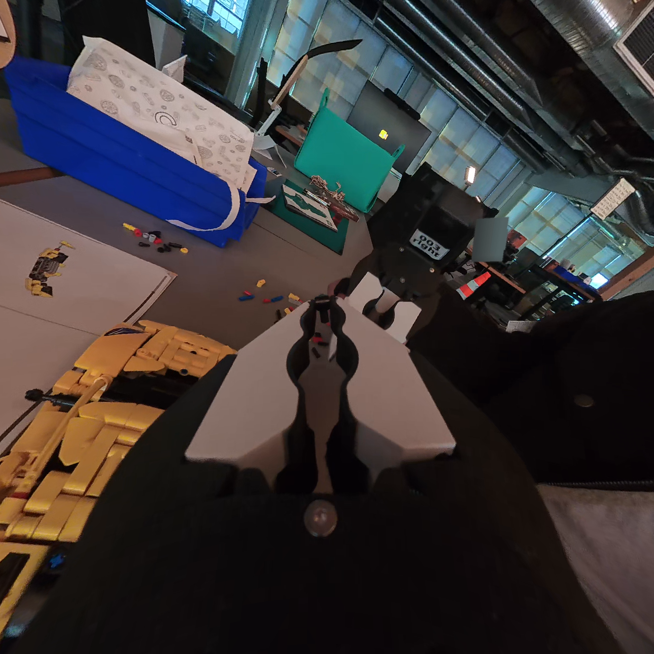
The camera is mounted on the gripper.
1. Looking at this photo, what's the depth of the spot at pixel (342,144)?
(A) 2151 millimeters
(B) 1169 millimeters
B
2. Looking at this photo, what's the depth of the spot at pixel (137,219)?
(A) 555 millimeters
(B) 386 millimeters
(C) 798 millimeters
B
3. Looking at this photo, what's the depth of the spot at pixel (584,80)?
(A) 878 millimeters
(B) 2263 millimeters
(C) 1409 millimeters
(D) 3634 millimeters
D
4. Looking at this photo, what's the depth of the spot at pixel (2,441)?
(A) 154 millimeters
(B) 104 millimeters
A
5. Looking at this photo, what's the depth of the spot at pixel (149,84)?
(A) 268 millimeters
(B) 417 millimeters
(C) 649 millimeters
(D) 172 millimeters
B
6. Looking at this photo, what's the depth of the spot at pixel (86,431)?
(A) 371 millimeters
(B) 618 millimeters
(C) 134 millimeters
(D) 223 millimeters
C
